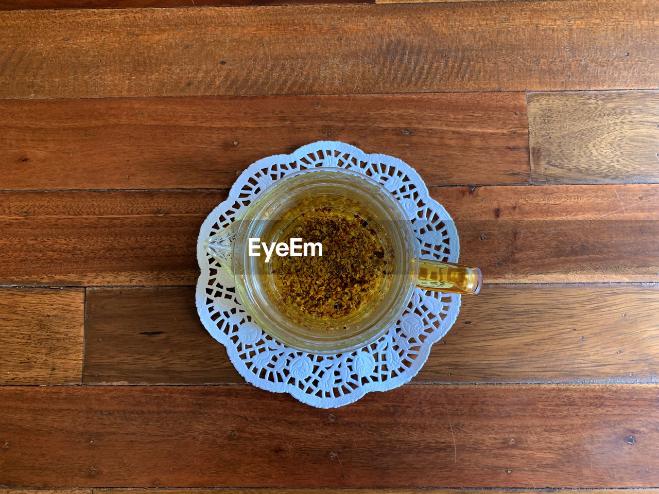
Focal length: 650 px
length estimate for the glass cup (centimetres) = 17
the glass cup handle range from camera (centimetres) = 37
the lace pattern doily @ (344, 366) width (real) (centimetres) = 18
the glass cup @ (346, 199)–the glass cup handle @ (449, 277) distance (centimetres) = 9
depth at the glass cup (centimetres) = 41
